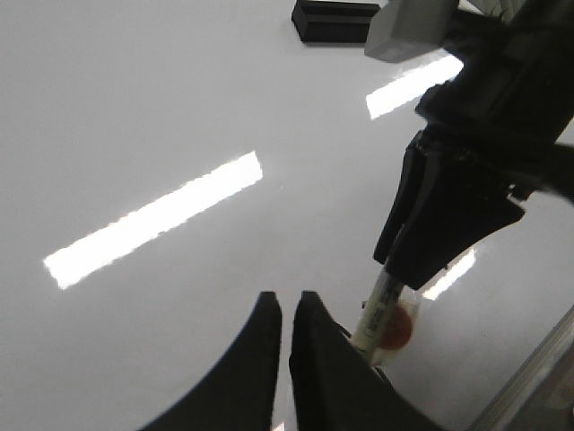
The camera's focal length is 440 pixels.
which is nearer, the spot at (240, 165) or the spot at (317, 316) -> The spot at (317, 316)
In terms of distance from the camera, does the spot at (182, 226) exceed the spot at (401, 264)? Answer yes or no. -> Yes
Next, the distance between the spot at (401, 264) and the spot at (317, 316). Roughly is fine. -> Approx. 147mm
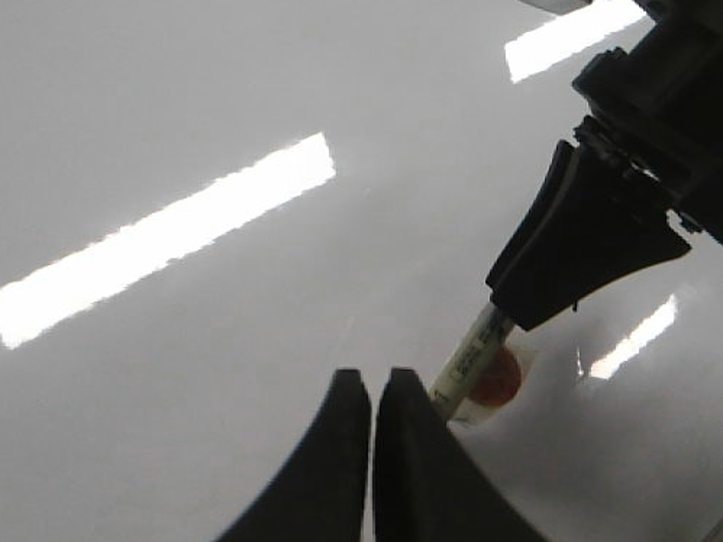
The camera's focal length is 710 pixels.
which is nearer, the spot at (458, 206) or the spot at (496, 55) -> The spot at (458, 206)
In terms of distance from the camera, does the spot at (684, 431) exceed the spot at (207, 520)? Answer yes or no. -> Yes
Next, the distance between the spot at (458, 206) and the spot at (109, 267). Roughly is fine. -> Approx. 197mm
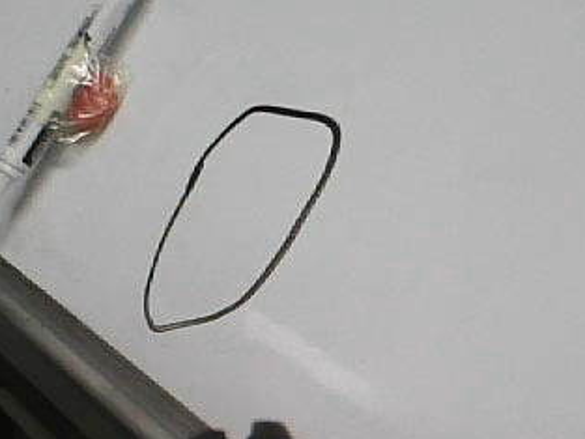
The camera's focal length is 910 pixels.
which is nearer, the spot at (53, 66) or the spot at (217, 249) -> The spot at (217, 249)
In terms of distance from the camera, does the spot at (580, 316) exceed the spot at (326, 208)? Answer yes or no. -> No
Next, the distance between the spot at (217, 249) and the spot at (53, 66). Roughly is fine. -> Approx. 161mm
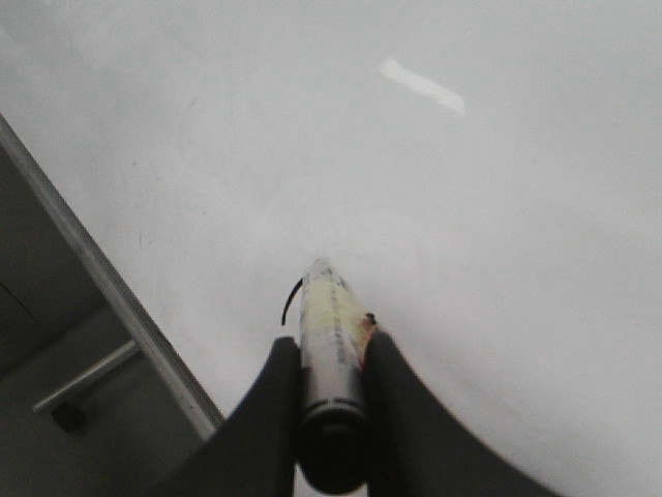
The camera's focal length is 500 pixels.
which is nearer, the spot at (495, 407) or the spot at (617, 63) -> The spot at (617, 63)
In terms of distance from the camera, does the spot at (189, 335) exceed the spot at (34, 116)? Answer yes or no. -> No
Next, the distance between the spot at (189, 335) and the spot at (391, 104). Roughly is fine. -> Approx. 171mm
